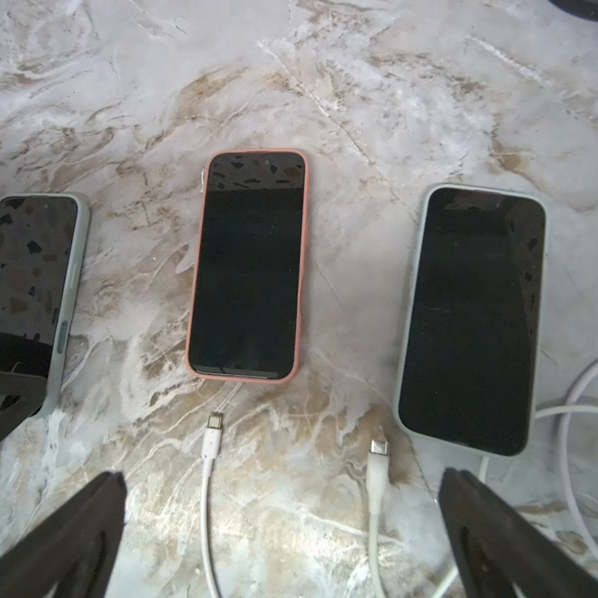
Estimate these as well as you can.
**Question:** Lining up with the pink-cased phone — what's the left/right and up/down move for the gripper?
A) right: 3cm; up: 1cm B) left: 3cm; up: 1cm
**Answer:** B) left: 3cm; up: 1cm

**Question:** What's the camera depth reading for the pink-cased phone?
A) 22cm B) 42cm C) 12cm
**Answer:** A) 22cm

